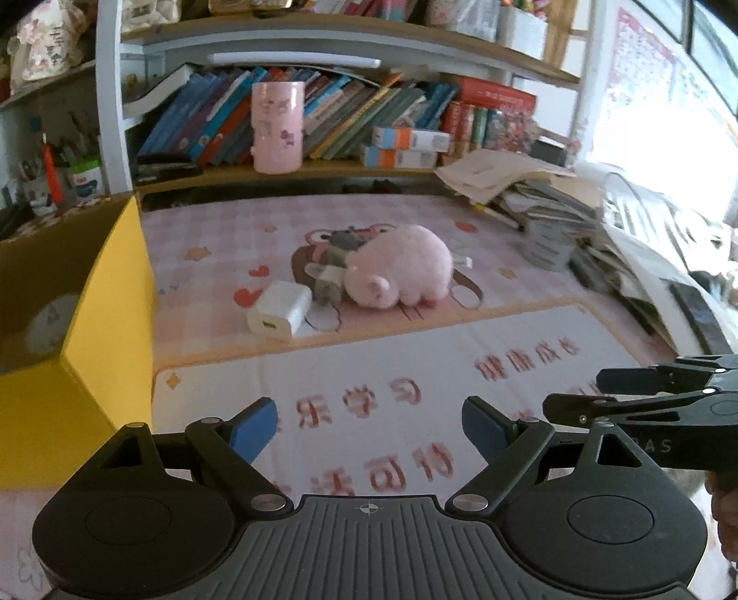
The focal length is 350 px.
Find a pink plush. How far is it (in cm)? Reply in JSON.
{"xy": [406, 265], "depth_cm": 30.7}
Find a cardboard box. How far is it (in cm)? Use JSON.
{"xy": [93, 244], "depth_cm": 24.7}
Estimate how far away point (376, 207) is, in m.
0.551
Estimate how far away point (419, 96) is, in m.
0.587
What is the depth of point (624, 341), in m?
0.348
